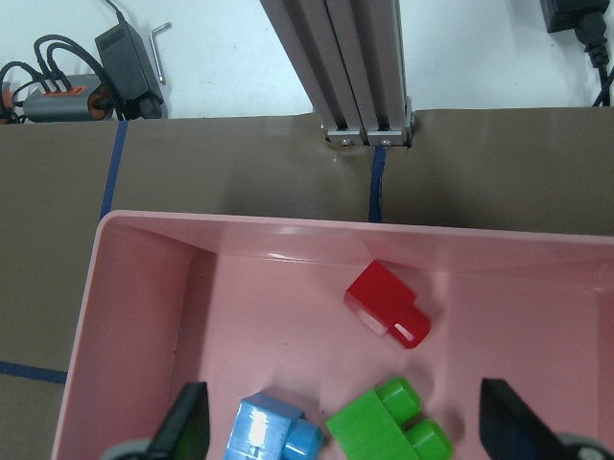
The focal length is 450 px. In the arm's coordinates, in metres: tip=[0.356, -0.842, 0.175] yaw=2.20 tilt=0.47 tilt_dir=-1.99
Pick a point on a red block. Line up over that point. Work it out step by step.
Red block: at (378, 296)
Where the gripper would land: (386, 376)
Gap right in the image: about 0.001 m
Gap up in the image: about 0.052 m
Image right, in the arm's axes = (cos(yaw), sin(yaw)) = (cos(2.20), sin(2.20)) = (-0.589, 0.808)
Image up, in the arm's axes = (-sin(yaw), cos(yaw)) = (-0.808, -0.589)
Move = gap right * image right + gap up * image up = 0.001 * (-0.589, 0.808) + 0.052 * (-0.808, -0.589) = (-0.043, -0.030) m
Target = tip + move = (0.356, -0.842) + (-0.043, -0.030) = (0.313, -0.872) m
Length of the move = sqrt((-0.043)^2 + (-0.030)^2) = 0.052 m
Lined up before the move (within 0.02 m)? 0.052 >= 0.02, so no
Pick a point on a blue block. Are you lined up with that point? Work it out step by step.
Blue block: at (271, 430)
Where the gripper would land: (386, 376)
Gap right in the image: about -0.075 m
Gap up in the image: about -0.033 m
Image right, in the arm's axes = (cos(yaw), sin(yaw)) = (cos(2.20), sin(2.20)) = (-0.589, 0.808)
Image up, in the arm's axes = (-sin(yaw), cos(yaw)) = (-0.808, -0.589)
Move = gap right * image right + gap up * image up = -0.075 * (-0.589, 0.808) + (-0.033) * (-0.808, -0.589) = (0.071, -0.041) m
Target = tip + move = (0.356, -0.842) + (0.071, -0.041) = (0.427, -0.883) m
Length of the move = sqrt(0.071^2 + (-0.041)^2) = 0.082 m
Lined up (within 0.02 m)? 0.082 >= 0.02, so no
